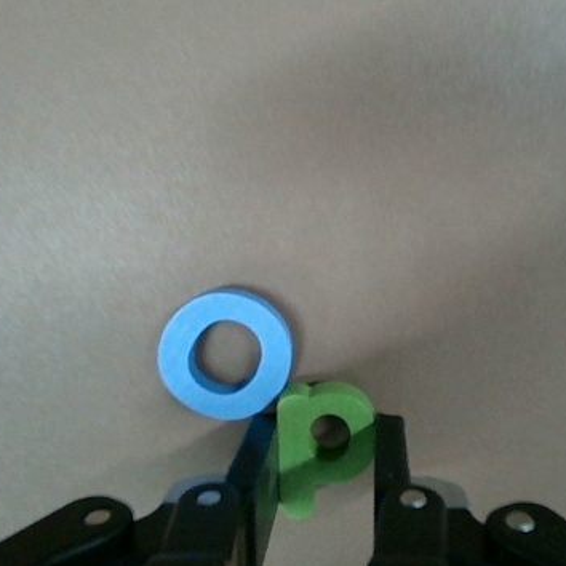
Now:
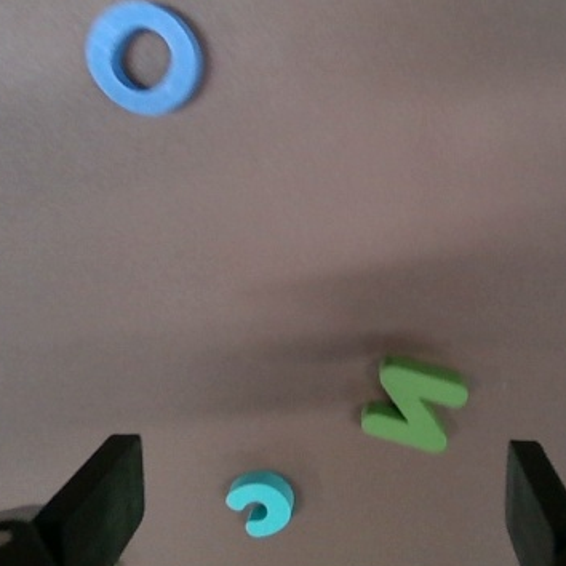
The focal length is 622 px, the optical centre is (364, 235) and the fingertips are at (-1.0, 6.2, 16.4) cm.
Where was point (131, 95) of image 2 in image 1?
[222, 401]
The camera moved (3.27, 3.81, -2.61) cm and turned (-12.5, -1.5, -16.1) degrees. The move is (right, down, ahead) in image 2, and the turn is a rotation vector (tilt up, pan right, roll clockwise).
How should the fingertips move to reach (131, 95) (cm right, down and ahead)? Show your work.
Same point in image 1: (222, 401)
Lens distortion: small
Corrected for the turn = (222, 401) rotated by (12.5, 1.5, 16.1) degrees = (222, 221)
Parallax in y = 221 - 95 = 126 px
Pixels from centre = 221 - 235 = -14 px
Depth = (focal length * move down - pixels from centre * move ahead) / parallax = (622 * 3.81 - (-14) * (-2.61)) / 126 = (2369.82 - 36.54) / 126 = 2333.28 / 126 = 18.5 cm
Right of the camera = (x - centre x) * depth / focal length = (131 - 364) * 18.5 / 622 = -6.9 cm
Down from the camera = (y - centre y) * depth / focal length = (95 - 235) * 18.5 / 622 = -4.2 cm
Offset = (right, down, depth) - fingertips = (-6.9, -4.2, 18.5) - (-1.0, 6.2, 16.4) = (-5.9, -10.4, 2.1) cm
Would the fingertips close on that exact spot? no
